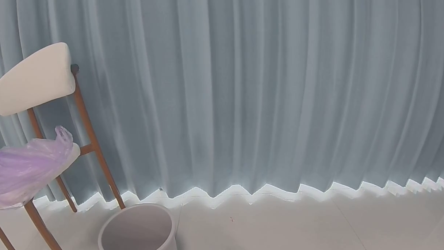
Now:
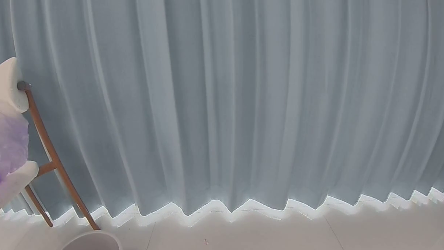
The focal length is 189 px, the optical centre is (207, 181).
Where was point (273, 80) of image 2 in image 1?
[292, 80]
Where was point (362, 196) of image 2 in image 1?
[364, 183]
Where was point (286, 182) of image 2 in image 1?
[299, 168]
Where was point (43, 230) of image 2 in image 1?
[68, 214]
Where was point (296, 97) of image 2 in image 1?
[311, 94]
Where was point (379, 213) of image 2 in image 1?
[379, 198]
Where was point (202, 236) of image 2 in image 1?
[227, 215]
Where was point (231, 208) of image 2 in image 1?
[251, 191]
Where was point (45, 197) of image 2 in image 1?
[72, 182]
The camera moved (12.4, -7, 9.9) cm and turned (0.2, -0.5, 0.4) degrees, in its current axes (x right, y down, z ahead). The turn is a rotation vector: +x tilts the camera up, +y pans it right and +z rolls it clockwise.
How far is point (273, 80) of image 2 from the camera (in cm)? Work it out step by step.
In image 1: (292, 80)
Lens distortion: too large to triangulate
Depth ≈ 57.8 cm
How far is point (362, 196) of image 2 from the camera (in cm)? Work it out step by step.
In image 1: (364, 183)
Lens distortion: too large to triangulate
Depth ≈ 88.6 cm
